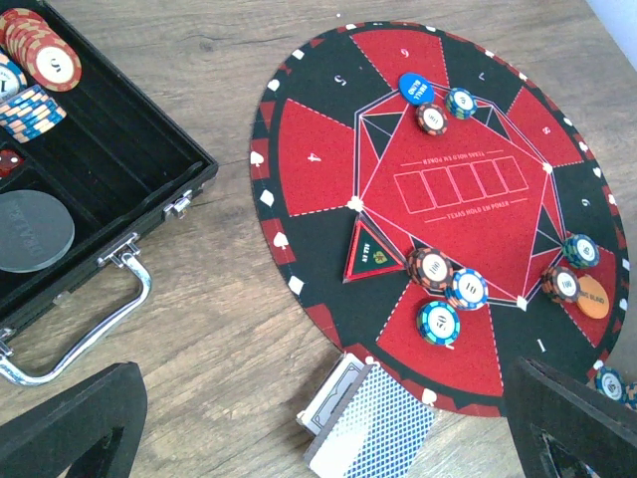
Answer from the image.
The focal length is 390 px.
The playing cards seen at (373, 427) vs the orange disc seen at (593, 296): is the first one nearer the camera? -> Yep.
i need the depth for the blue disc seen at (417, 88)
A rough figure will do. Spell it out. -> Eighteen inches.
Relative to the camera, is the case seen at (41, 55) nearer than the spot at pixel (252, 71)? -> Yep.
I want to know how far the spot at pixel (191, 71) is from the camera. A rough figure will do. Spell it out. -> Fifteen inches.
What distance separates the orange disc seen at (593, 296) from the blue disc seen at (417, 88)? A rough figure will do. Spell it out. -> Twelve inches.
Camera-to-spot at pixel (110, 173) range? A rough figure will do. Spell it out. -> Twelve inches.
